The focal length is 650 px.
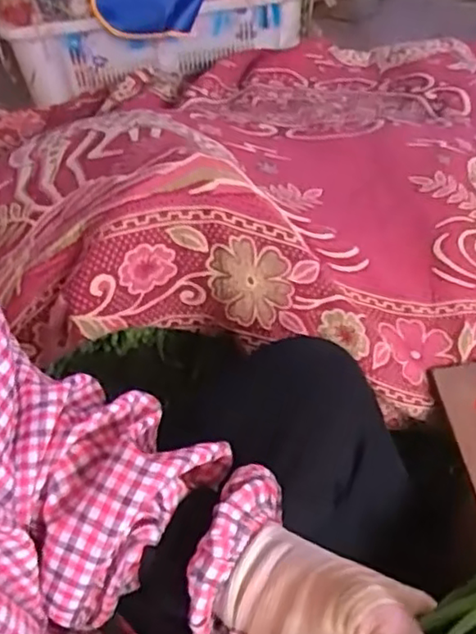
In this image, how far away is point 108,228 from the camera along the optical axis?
57.1 centimetres

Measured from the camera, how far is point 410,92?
3.988ft

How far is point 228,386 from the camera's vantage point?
26.06 inches

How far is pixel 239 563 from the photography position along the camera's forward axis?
0.340 metres

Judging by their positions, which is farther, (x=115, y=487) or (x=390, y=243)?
(x=390, y=243)

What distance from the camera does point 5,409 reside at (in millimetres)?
315

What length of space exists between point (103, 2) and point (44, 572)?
1.227 metres

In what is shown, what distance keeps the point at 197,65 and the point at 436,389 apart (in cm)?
98.8

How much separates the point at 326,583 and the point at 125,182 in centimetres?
41.9

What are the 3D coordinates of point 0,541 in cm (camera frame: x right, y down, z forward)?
(-11.5, 10.8, 31.8)

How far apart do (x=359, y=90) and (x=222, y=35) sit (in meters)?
0.324

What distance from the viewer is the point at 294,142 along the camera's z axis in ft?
2.901

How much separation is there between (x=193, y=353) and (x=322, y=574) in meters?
0.371

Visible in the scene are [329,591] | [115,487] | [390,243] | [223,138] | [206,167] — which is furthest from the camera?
[223,138]

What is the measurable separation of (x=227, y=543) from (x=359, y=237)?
47.4 centimetres

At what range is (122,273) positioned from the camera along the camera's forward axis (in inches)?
22.92

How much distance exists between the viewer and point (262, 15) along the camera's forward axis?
135.6 cm

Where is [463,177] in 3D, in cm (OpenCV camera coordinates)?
(29.7, -18.4, 84.7)

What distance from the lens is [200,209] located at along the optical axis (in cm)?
60.1

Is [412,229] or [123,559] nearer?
[123,559]

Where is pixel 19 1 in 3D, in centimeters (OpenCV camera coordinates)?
(-41.5, -60.0, 124.6)

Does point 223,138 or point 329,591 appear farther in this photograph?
point 223,138

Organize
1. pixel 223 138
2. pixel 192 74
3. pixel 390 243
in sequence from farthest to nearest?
pixel 192 74 > pixel 223 138 > pixel 390 243
